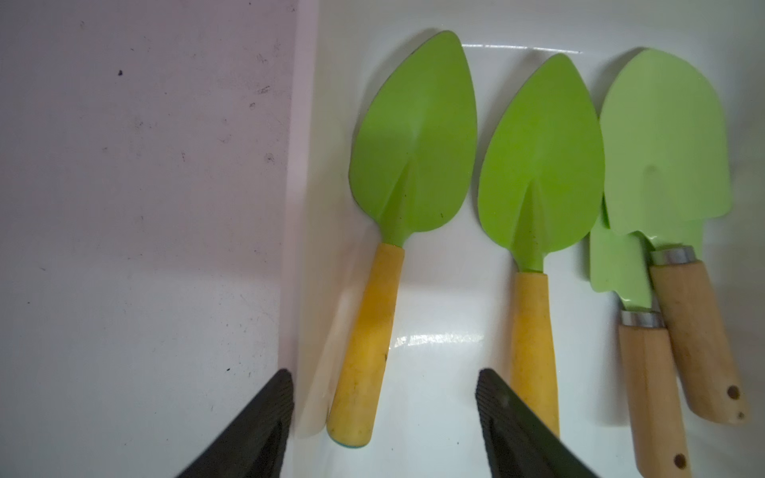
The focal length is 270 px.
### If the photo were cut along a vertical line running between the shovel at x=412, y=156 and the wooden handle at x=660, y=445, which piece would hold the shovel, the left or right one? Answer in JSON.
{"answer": "left"}

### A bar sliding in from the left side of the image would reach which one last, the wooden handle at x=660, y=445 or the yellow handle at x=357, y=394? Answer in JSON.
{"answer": "the wooden handle"}

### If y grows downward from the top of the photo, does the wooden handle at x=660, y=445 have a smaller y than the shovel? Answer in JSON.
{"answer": "no"}

